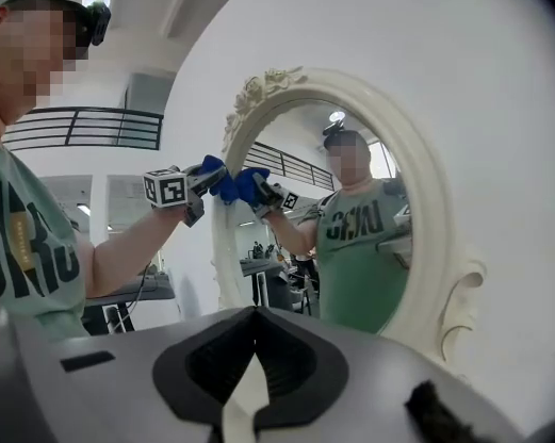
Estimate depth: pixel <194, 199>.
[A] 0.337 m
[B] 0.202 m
[A]

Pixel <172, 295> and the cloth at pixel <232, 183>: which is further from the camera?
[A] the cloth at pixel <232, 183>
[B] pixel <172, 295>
[B]

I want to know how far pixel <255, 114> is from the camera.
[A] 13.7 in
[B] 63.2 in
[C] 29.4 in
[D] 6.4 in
[A]

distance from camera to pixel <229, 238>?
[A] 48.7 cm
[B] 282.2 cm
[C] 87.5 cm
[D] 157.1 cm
[A]

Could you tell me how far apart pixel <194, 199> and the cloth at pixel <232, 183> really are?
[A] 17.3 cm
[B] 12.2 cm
[B]

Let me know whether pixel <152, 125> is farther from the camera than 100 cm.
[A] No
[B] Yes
[B]

